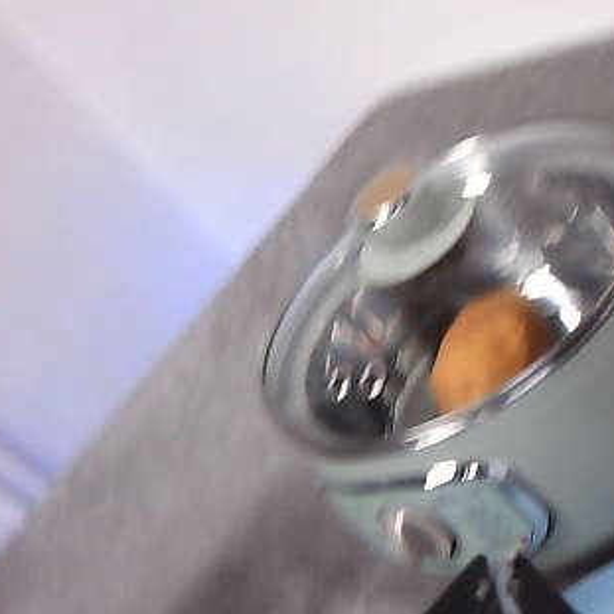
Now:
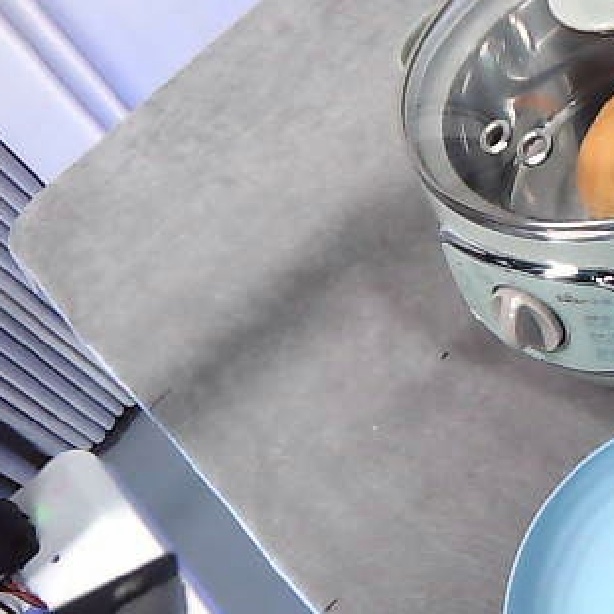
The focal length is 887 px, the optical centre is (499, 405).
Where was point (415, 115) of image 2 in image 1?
[281, 394]
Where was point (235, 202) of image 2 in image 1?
[155, 530]
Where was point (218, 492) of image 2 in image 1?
out of view
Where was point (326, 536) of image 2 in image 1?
out of view
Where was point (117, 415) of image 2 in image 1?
out of view
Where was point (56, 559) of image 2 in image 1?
out of view
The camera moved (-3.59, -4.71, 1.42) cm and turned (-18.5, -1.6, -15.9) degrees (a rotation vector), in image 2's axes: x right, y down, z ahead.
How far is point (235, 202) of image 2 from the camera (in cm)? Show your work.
Same point in image 1: (155, 530)
Lens distortion: small
Without the rotation = (155, 530) rotated by (18.5, 1.6, 15.9) degrees = (194, 147)
Disparity in y = 147 − 202 = -55 px
Pixels from centre = 147 − 405 = -258 px
Depth = (focal length × move down − pixels from centre × move ahead) / disparity = (887 × (-4.71) − (-258) × 1.42) / (-55) = (-4177.77 − (-366.36)) / (-55) = -3811.41 / (-55) = 69.3 cm
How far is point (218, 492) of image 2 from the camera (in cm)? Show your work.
Same point in image 1: out of view, so can't triangulate
Estimated depth ≈ 54.0 cm
